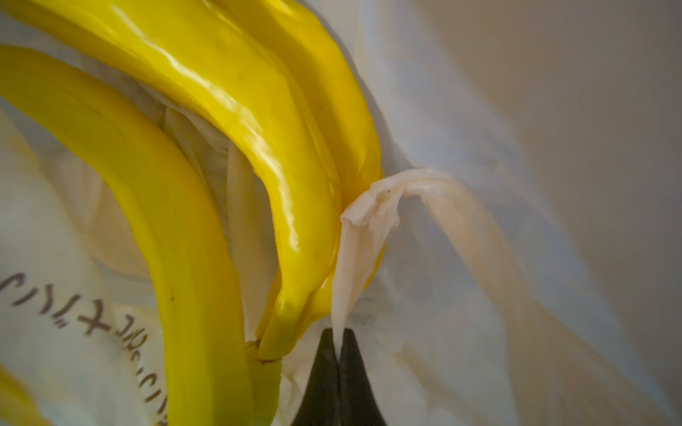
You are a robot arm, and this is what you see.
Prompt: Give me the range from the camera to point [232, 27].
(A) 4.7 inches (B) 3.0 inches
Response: B

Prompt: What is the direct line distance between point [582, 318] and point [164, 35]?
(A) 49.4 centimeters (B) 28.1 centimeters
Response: B

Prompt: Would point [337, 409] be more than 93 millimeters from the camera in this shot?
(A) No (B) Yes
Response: A

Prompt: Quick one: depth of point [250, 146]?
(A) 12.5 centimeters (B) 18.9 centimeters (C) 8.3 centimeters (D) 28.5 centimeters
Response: C

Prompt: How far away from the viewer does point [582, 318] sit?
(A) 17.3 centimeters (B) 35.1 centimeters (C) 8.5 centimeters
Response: A

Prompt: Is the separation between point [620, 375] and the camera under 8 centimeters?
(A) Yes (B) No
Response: B

